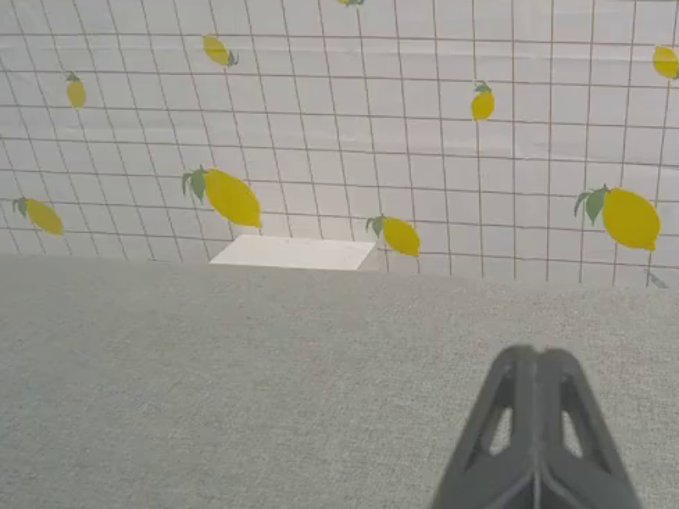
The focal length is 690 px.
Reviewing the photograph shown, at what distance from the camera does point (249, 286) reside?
1.641 feet

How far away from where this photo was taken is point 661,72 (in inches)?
31.39

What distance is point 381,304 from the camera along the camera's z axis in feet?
1.475

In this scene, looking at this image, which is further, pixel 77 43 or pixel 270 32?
pixel 77 43

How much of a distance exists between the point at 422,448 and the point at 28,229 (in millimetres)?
1132

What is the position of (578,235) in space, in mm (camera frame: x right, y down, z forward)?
(334, -29, 929)

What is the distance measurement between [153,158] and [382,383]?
2.790 feet

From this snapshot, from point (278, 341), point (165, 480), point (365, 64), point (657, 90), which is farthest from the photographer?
point (365, 64)

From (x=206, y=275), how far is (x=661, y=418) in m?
0.339

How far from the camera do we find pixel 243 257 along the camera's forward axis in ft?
3.483

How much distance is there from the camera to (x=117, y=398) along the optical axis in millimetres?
384

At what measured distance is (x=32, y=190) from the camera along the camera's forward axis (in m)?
1.251

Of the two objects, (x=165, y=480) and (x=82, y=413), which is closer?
(x=165, y=480)

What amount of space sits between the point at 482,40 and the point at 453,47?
0.040 m

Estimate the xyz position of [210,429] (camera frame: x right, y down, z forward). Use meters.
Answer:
(-0.060, 0.085, 0.349)

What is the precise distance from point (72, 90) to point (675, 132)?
861mm

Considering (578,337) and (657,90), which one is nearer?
(578,337)

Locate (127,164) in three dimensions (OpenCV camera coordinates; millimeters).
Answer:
(-311, -134, 1157)

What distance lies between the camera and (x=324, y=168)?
1034 millimetres

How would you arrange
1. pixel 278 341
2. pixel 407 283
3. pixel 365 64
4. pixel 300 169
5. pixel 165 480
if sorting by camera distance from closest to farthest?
pixel 165 480
pixel 278 341
pixel 407 283
pixel 365 64
pixel 300 169

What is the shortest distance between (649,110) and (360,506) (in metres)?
0.718

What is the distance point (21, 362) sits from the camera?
43.6 centimetres

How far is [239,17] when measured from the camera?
3.212 feet
